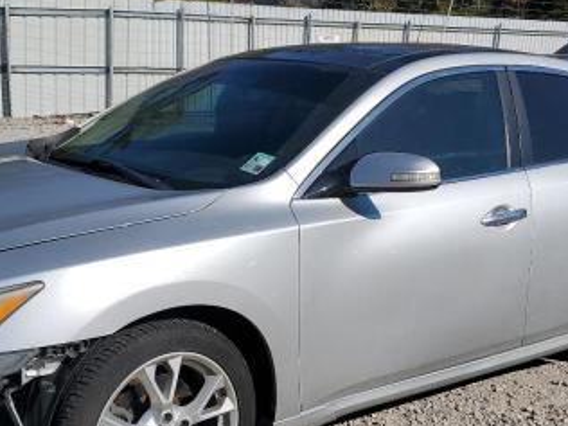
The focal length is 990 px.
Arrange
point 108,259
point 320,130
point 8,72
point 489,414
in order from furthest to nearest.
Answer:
point 8,72 > point 489,414 > point 320,130 > point 108,259

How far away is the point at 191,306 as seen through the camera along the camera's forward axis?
10.6 ft

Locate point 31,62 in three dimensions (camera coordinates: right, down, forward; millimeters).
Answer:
(-4422, -2636, 17465)

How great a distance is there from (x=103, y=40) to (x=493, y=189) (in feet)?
49.7

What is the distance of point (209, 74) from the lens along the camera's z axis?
15.0 ft

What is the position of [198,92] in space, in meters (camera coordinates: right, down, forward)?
(-0.38, -0.53, 4.45)

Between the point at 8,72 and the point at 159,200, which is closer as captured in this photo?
the point at 159,200

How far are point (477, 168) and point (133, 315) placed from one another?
5.79 ft

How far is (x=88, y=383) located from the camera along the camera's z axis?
9.72 feet

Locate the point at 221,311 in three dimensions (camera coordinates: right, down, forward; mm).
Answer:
(-208, 332, 3322)

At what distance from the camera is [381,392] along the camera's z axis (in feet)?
12.6

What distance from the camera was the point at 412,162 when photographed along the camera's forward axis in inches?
142

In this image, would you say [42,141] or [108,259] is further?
[42,141]

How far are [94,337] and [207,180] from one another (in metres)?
0.89

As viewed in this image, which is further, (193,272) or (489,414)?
(489,414)

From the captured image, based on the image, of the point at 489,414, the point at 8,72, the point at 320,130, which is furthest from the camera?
the point at 8,72

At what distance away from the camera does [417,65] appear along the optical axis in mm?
4146

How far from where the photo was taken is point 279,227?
3445 millimetres

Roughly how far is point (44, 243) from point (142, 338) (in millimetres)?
431

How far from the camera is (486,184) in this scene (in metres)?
4.14

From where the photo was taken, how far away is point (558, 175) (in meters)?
4.44

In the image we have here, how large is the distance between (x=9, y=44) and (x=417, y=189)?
14.7 m

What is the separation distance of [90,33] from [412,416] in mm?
14919
